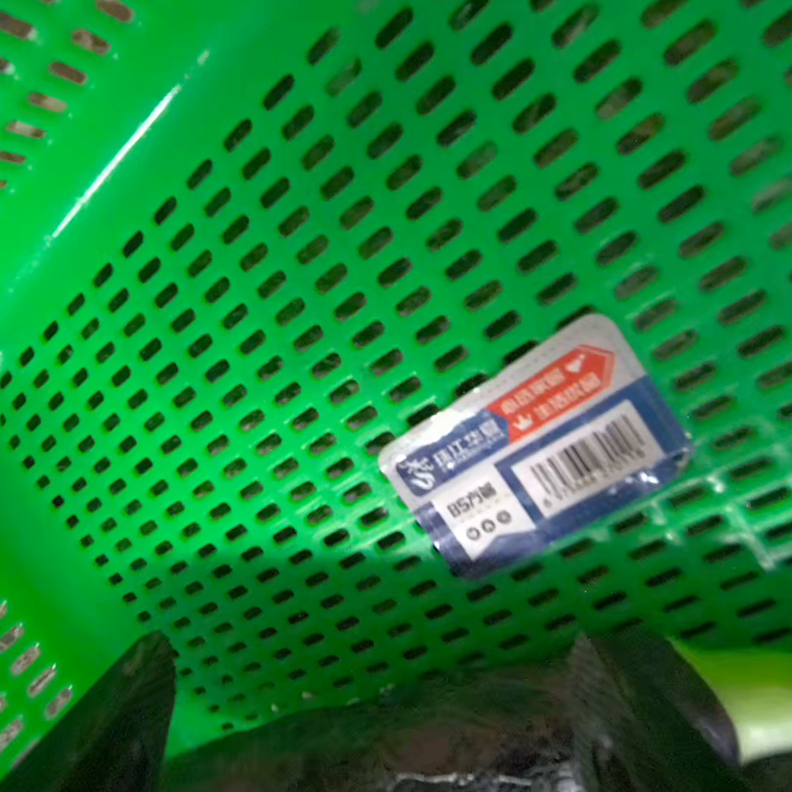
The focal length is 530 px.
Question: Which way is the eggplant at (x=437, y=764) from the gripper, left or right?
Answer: Right

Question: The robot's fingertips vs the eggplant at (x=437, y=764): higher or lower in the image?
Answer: Higher

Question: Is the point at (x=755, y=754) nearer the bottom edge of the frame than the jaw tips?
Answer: Yes

